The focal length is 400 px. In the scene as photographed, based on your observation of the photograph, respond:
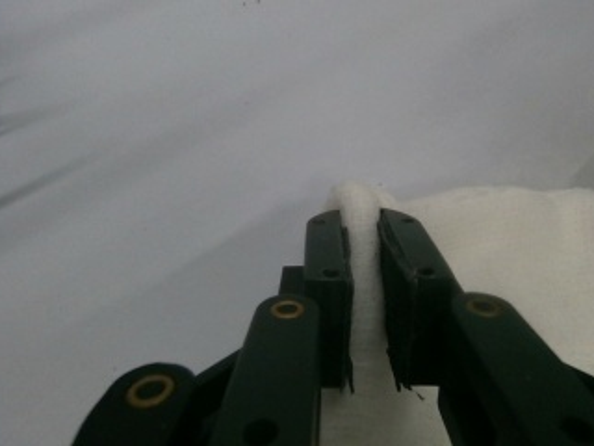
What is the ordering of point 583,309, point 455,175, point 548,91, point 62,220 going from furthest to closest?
point 548,91
point 455,175
point 62,220
point 583,309

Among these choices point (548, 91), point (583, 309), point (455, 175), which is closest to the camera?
point (583, 309)

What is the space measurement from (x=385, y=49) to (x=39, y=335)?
15.0cm

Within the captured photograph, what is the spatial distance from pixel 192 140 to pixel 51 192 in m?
0.042

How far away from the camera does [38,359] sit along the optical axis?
0.315 ft

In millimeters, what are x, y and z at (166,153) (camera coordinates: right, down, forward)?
(-40, -21, 125)

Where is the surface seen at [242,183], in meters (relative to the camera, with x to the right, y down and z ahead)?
(-0.017, -0.012, 0.124)

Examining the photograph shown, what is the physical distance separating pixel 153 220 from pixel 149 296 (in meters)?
0.022

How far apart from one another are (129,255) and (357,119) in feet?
0.282

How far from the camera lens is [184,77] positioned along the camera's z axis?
0.139 metres

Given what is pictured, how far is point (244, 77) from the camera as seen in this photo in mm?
143

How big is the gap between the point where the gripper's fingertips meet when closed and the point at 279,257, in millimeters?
21

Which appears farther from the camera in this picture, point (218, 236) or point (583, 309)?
point (218, 236)

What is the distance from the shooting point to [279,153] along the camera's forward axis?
13.0 cm

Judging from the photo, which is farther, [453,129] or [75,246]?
[453,129]

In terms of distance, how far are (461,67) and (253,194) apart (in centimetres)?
10.5

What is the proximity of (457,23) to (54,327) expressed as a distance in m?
0.188

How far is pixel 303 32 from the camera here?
0.517 ft

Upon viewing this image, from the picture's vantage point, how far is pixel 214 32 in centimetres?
15.1

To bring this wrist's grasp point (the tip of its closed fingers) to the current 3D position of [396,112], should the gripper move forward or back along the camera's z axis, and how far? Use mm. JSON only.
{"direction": "forward", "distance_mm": 33}

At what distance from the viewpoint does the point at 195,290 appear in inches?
4.23

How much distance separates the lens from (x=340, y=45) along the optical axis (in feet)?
0.515

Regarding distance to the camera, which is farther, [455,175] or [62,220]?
[455,175]

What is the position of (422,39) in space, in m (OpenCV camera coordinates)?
(0.053, -0.077, 0.165)

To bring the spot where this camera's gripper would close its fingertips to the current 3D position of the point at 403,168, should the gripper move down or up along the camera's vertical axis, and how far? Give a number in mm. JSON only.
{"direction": "up", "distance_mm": 25}

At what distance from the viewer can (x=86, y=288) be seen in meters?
0.104

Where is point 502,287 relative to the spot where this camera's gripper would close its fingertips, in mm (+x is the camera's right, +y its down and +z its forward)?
(33, 9, -18)
